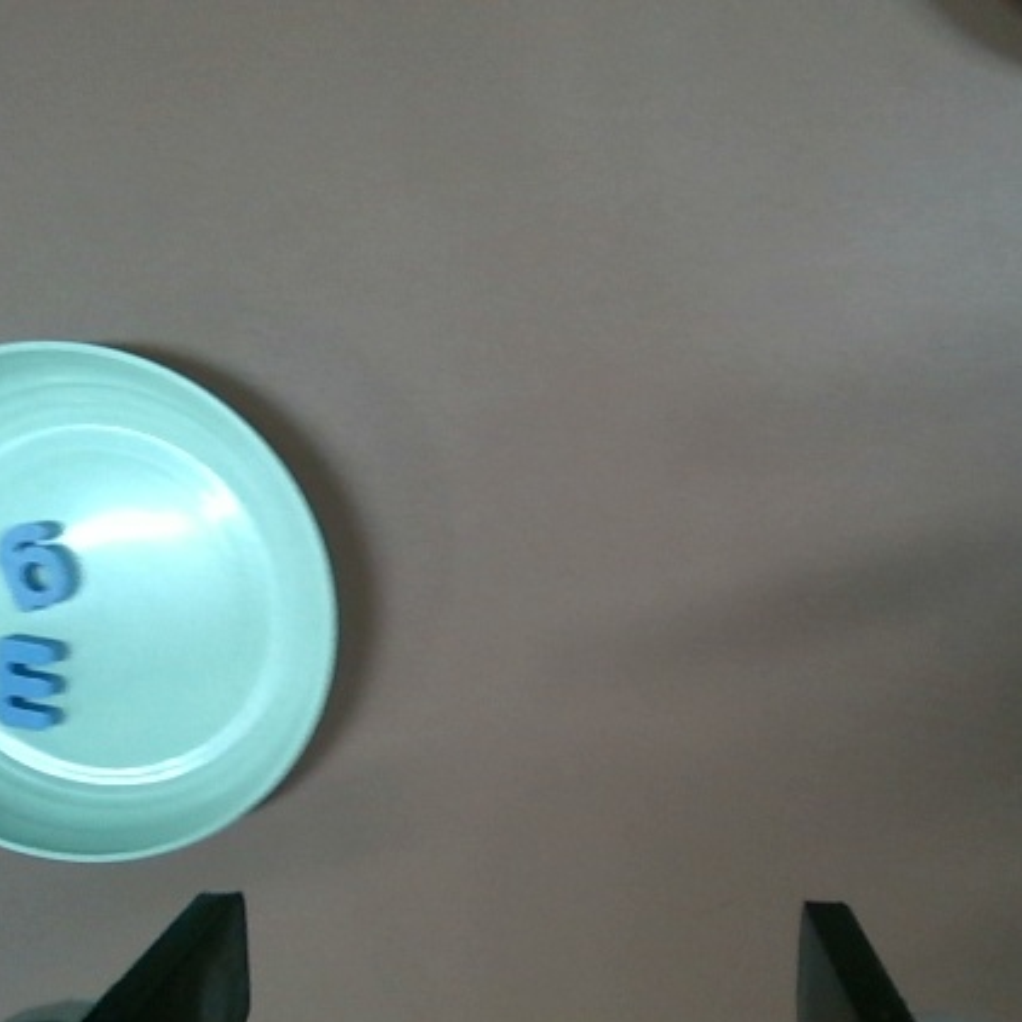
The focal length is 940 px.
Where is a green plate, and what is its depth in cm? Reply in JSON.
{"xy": [73, 628], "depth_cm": 37.2}
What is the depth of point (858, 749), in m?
0.393
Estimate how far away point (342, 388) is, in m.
0.364
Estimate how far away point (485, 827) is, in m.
0.395
